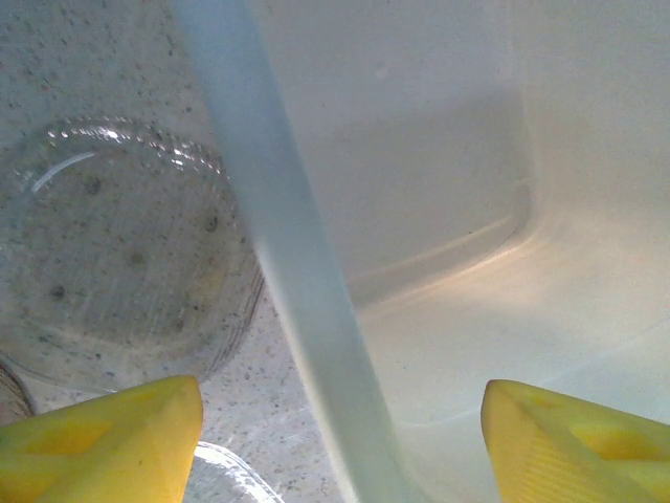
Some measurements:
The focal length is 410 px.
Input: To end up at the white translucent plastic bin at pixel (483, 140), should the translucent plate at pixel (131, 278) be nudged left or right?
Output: Right.
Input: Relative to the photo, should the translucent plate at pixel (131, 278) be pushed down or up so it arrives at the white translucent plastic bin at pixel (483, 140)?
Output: Up.
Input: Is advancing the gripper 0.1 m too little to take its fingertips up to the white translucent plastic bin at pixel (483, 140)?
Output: Yes.
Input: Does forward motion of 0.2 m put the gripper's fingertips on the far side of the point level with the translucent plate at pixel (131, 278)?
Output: Yes.
